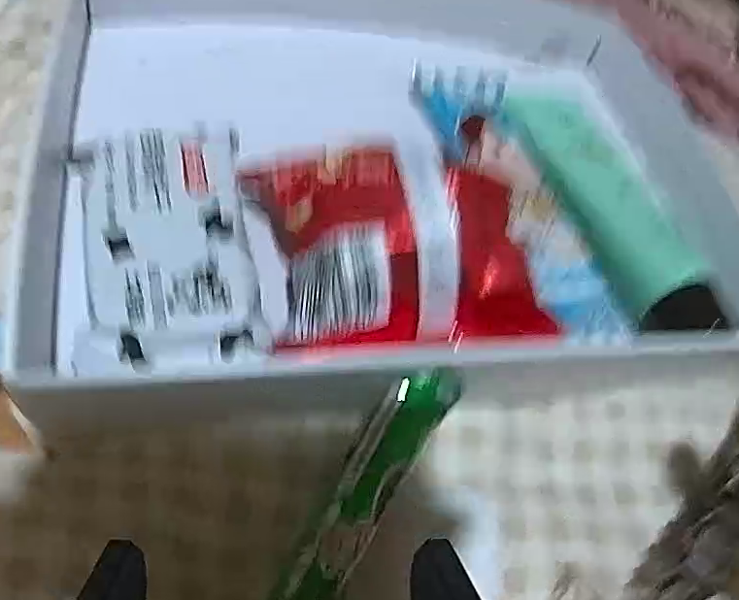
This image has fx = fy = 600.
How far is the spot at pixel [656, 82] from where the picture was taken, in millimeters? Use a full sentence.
The range from the camera to the spot at pixel [656, 82] is 259 mm.
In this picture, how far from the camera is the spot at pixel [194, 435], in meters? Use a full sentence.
The spot at pixel [194, 435] is at a depth of 0.151 m.
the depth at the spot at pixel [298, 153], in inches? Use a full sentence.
The spot at pixel [298, 153] has a depth from the camera of 8.2 in.
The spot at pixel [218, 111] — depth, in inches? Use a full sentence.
Looking through the camera, the spot at pixel [218, 111] is about 8.3 in away.
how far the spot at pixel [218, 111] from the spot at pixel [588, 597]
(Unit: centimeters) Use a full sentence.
The 3D distance between the spot at pixel [218, 111] and the spot at pixel [588, 597] comes to 20.7 cm.
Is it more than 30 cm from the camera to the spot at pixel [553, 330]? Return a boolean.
False
